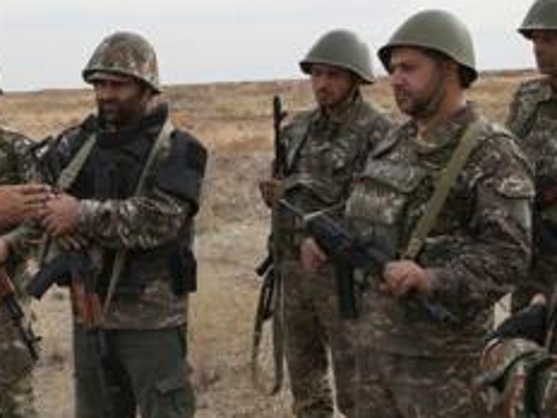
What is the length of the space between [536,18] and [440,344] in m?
3.02

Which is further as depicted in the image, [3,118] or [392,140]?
[3,118]

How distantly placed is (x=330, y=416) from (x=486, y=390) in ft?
15.0

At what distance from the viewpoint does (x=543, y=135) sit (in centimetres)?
711

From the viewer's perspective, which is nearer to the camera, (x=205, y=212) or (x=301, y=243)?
(x=301, y=243)

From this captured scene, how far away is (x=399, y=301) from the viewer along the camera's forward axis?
4.76m

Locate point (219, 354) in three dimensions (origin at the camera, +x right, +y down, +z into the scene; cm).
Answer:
(-54, 132, 965)

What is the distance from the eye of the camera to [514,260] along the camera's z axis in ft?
15.1

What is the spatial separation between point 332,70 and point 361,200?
75.6 inches

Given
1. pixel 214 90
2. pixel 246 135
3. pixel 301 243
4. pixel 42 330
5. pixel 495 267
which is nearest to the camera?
pixel 495 267

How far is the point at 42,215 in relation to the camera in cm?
491

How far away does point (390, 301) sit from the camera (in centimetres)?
481

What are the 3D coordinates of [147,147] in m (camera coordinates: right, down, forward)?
(-0.65, -0.30, 5.22)

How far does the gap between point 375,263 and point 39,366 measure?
18.4 feet

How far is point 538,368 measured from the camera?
2.22 metres

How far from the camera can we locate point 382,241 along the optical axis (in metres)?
4.90

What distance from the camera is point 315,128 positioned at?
710 cm

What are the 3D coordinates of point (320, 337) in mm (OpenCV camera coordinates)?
(263, 835, 7004)

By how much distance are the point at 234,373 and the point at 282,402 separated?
112cm

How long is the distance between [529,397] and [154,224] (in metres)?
3.02

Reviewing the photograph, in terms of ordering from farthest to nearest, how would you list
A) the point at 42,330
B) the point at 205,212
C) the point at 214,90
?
the point at 214,90 → the point at 205,212 → the point at 42,330

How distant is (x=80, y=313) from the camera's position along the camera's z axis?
17.0 feet

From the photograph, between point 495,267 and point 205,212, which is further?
point 205,212
